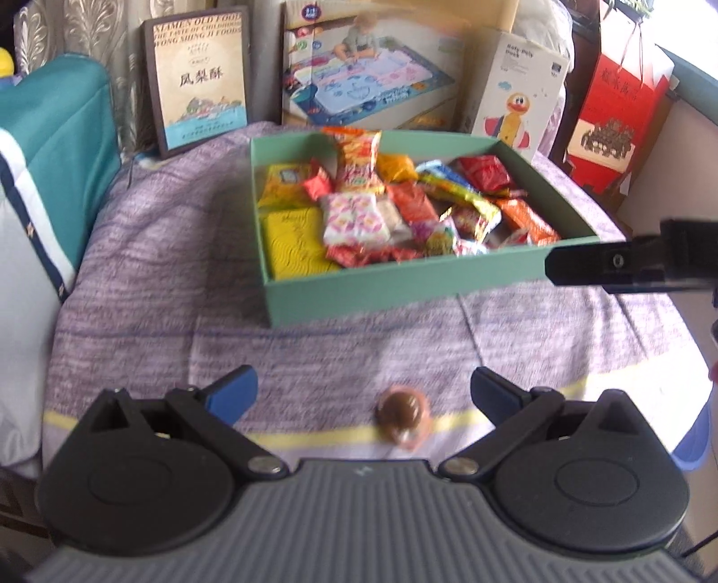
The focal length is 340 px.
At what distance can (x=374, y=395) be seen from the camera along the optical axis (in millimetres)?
239

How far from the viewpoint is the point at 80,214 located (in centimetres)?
31.3

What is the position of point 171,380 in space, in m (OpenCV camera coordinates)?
(-0.148, 0.071, 0.222)

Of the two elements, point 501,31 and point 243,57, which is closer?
point 501,31

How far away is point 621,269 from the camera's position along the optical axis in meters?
0.102

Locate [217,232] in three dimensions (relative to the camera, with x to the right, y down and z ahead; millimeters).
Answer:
(-153, -59, 327)

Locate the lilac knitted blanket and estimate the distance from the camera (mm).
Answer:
(179, 287), 277 mm

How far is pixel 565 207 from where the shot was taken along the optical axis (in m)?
0.371

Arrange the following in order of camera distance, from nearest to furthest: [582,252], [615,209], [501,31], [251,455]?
[251,455], [582,252], [501,31], [615,209]

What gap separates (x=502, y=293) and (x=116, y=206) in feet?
1.504

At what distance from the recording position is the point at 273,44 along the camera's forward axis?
40.5 cm

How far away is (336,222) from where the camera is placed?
30.7 centimetres

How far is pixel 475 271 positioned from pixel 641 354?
0.251m

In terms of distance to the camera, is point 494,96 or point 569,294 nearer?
point 569,294

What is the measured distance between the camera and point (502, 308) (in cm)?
31.2

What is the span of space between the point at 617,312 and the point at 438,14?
0.521 meters

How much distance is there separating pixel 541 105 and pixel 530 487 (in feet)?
1.970

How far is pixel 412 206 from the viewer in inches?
14.42
